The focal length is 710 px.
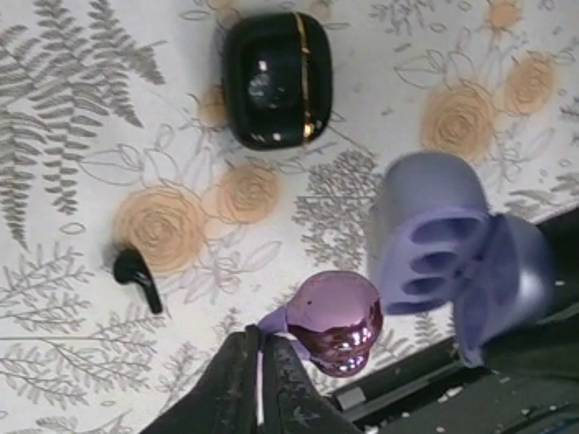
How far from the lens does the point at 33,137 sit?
10.68 inches

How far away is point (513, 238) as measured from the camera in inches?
7.06

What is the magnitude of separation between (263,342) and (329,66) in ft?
0.569

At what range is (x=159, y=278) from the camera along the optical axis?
0.306 m

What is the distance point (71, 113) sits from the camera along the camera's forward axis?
0.900ft

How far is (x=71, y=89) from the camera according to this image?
27.2 centimetres

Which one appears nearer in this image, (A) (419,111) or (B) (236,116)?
(B) (236,116)

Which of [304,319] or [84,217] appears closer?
[304,319]

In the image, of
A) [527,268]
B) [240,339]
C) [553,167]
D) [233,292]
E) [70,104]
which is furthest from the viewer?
[553,167]

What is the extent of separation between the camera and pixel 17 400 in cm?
29.9

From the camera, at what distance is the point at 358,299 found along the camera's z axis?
138mm

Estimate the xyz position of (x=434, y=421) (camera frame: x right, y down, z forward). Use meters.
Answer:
(0.080, 0.113, 0.387)

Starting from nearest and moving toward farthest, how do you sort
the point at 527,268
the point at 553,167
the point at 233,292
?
the point at 527,268 < the point at 233,292 < the point at 553,167

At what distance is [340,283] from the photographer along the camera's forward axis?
0.139 m

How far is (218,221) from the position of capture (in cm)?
30.9

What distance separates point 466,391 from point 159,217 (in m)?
0.201

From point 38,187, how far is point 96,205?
2.4cm

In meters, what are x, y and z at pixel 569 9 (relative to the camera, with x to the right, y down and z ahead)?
(0.131, -0.097, 0.341)

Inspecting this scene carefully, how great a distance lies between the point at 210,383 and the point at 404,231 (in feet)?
0.302

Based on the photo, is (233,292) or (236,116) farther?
(233,292)

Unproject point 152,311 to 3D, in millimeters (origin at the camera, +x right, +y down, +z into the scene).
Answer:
(-58, 40, 298)

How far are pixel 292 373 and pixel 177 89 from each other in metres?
0.194
